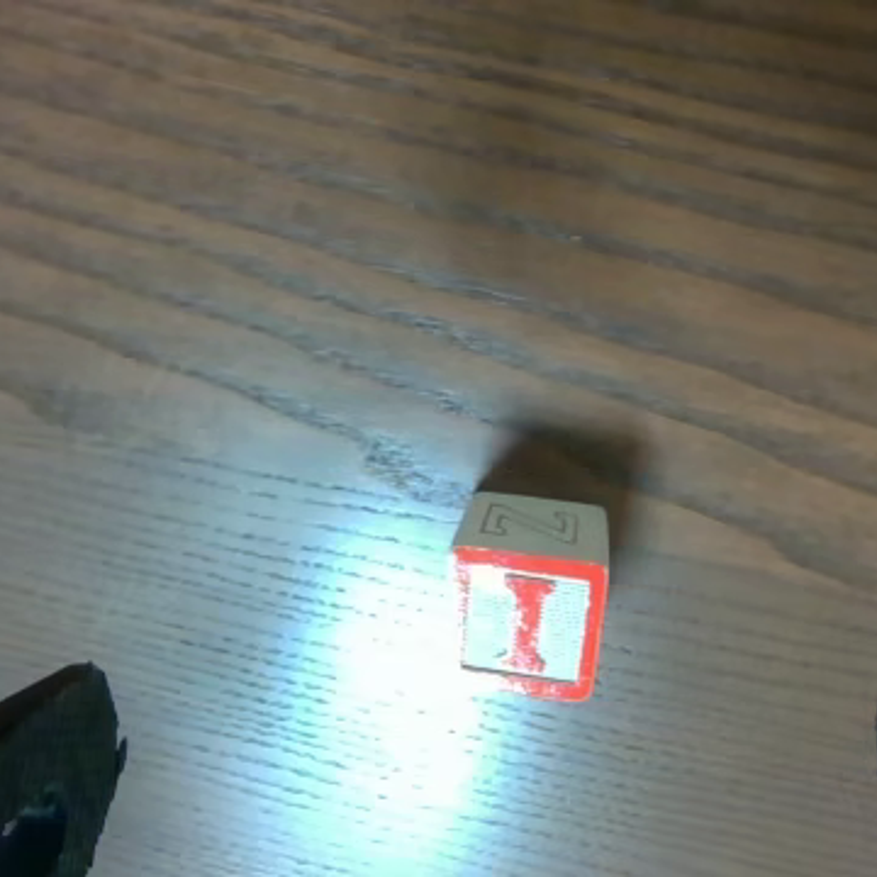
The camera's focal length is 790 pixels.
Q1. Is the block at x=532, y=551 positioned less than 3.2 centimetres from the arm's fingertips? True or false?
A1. false

